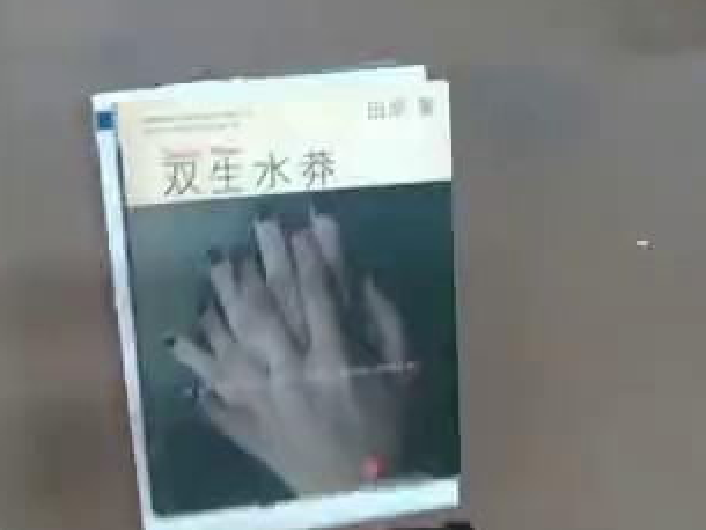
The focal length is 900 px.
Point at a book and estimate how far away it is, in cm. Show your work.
Pixel: (276, 209)
Endpoints: (267, 79), (318, 525)
Span in the image = sqrt((318 - 267)^2 + (525 - 79)^2) = 449 px
Actual span: about 23.4 cm
Depth = focal length * actual span / span in the image = 900 * 23.4 / 449 = 46.9 cm
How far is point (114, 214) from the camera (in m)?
0.446
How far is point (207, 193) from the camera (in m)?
0.440
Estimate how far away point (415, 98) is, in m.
0.444
